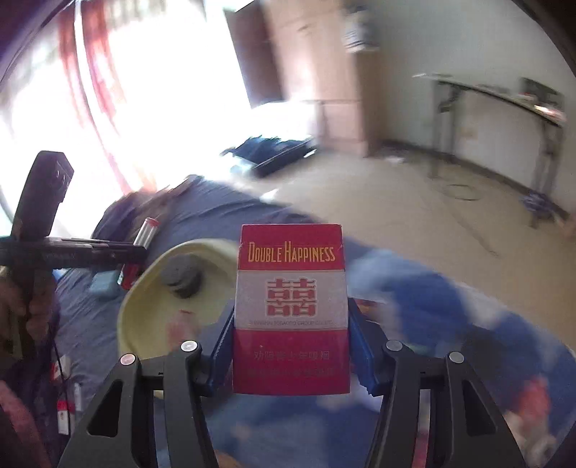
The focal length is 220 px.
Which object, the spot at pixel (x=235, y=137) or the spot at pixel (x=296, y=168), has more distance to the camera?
The spot at pixel (x=235, y=137) sits farther back.
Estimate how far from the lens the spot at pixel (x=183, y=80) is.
Looks like 1.6m.
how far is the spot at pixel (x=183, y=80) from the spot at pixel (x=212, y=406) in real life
Approximately 2.5m.
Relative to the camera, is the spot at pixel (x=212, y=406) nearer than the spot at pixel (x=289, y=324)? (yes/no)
no
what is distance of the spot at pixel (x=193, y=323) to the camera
The depth is 0.3m.
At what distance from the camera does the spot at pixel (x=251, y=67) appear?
It's 1.8m away.
